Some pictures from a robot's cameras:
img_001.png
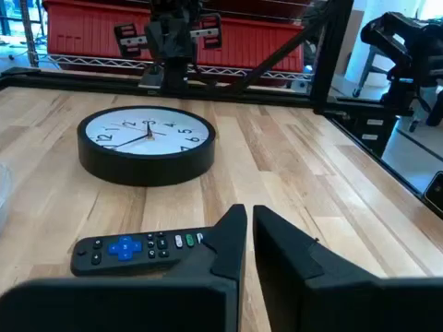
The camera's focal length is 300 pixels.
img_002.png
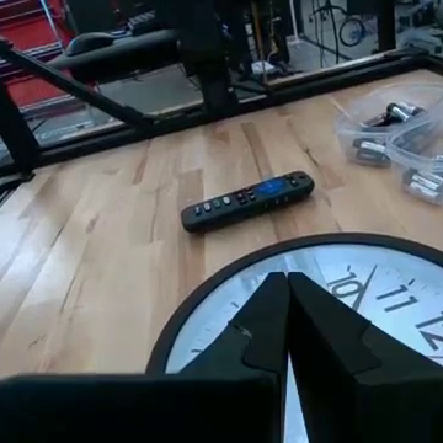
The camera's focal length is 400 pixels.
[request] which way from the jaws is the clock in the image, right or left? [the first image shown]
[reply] Left
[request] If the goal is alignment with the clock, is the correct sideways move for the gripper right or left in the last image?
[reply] Right
